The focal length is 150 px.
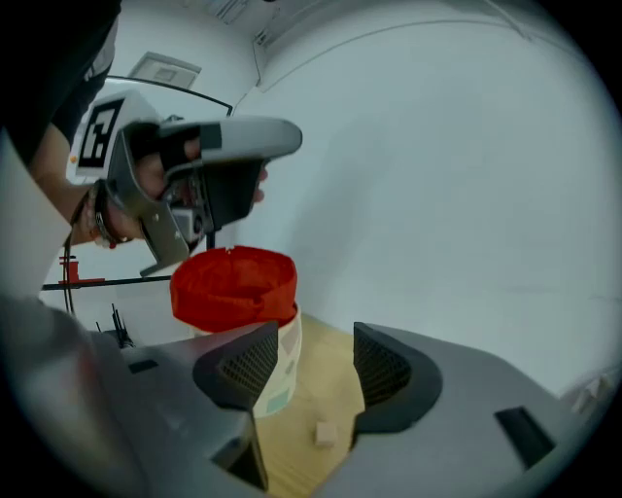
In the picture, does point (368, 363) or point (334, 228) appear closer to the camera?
point (368, 363)

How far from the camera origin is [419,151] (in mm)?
298

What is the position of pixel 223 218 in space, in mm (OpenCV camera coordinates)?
(-91, -31, 134)

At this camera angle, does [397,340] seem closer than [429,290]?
Yes

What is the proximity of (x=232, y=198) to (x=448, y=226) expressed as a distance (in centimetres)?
42.7

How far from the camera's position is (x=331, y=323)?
1.560 ft

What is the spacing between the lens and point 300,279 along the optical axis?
55.3 cm

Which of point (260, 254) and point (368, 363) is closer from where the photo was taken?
point (368, 363)

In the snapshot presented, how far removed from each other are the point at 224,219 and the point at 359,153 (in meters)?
0.45

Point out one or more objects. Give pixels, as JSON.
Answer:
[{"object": "container", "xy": [233, 287]}, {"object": "toy block", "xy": [324, 434]}]

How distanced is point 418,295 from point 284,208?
56.3cm

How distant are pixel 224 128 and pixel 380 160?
0.43 m

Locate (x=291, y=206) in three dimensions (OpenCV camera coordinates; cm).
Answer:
(-8.7, -17.2, 58.1)

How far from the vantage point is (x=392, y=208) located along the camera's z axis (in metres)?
0.36

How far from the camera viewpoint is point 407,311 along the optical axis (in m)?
0.33

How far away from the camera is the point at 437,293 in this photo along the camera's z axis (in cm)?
28.8

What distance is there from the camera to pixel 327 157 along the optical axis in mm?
473

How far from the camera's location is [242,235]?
82.5 cm
